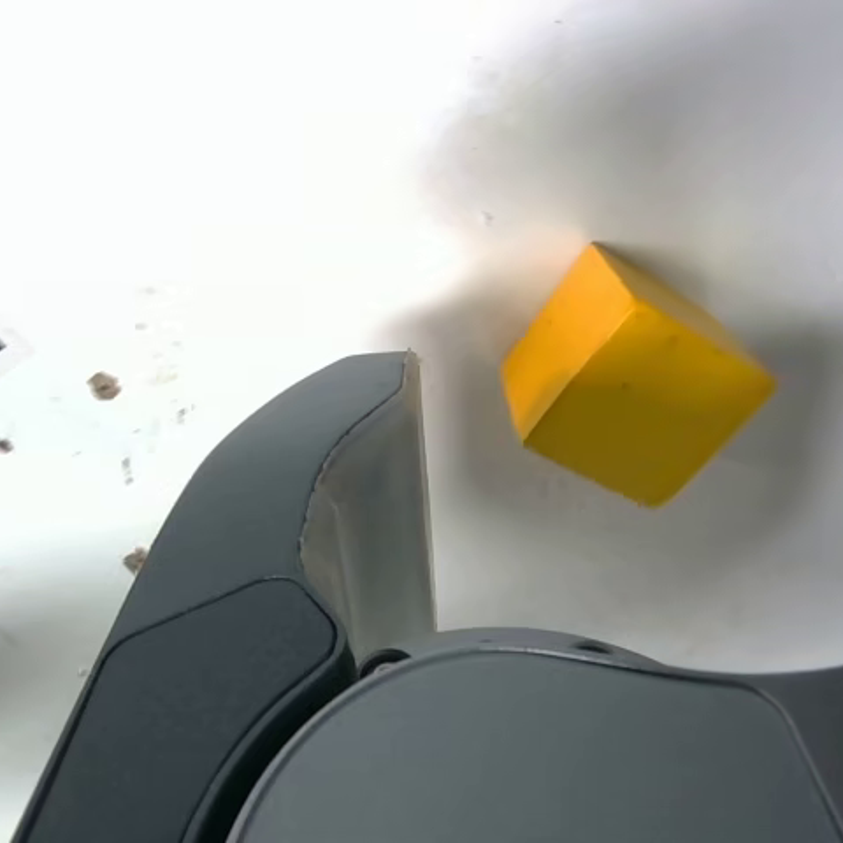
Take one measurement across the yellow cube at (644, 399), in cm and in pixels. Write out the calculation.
Physical size ≈ 5.3 cm
Opposite edges: (535, 320), (716, 451)
Size in pixels = √((716 − 535)² + (451 − 320)²) = 223 px
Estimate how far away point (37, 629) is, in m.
0.236
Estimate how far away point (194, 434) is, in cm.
19.6
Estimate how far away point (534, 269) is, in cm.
17.2
